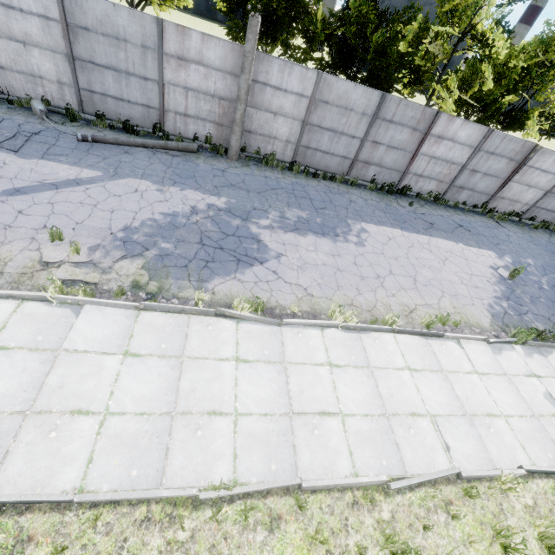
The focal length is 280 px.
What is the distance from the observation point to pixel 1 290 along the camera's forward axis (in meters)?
5.18

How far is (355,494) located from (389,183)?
13.5 metres

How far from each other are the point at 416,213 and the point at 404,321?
7653 mm

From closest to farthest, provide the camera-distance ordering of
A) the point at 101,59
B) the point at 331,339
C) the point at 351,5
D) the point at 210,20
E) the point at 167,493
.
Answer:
the point at 167,493 < the point at 331,339 < the point at 101,59 < the point at 351,5 < the point at 210,20

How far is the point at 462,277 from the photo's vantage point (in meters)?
10.0

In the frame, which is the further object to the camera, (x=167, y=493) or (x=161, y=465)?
(x=161, y=465)

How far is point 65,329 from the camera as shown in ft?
16.4

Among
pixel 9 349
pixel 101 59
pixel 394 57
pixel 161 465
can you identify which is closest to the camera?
pixel 161 465

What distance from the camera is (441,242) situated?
11.7 meters

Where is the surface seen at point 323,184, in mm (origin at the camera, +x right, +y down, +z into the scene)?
(2075, -4249, 12648)

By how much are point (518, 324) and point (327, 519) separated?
871cm

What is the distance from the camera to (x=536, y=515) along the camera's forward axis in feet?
15.9

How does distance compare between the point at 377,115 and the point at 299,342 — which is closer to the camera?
the point at 299,342

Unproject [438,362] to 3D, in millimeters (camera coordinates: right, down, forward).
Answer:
(3951, 2098, 6816)

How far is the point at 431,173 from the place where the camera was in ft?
47.0

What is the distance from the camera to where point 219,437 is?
4438 millimetres

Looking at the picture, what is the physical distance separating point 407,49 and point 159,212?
48.6ft

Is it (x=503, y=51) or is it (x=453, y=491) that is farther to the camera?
(x=503, y=51)

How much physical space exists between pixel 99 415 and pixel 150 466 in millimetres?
1102

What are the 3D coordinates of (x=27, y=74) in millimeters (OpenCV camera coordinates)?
(-9142, -7431, 10141)

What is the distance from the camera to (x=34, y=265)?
5.73 m

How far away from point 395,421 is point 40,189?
33.7 ft

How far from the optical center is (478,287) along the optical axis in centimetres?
986
